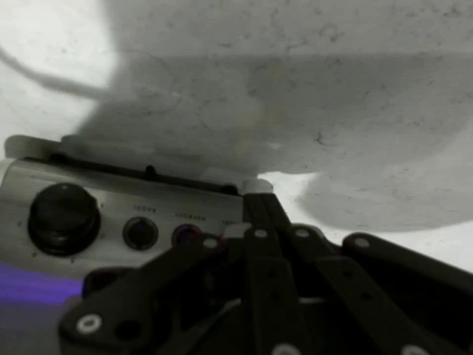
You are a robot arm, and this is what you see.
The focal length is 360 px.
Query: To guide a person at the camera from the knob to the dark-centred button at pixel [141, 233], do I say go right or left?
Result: Right
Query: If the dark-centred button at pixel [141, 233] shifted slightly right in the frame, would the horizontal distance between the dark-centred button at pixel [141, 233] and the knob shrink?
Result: No
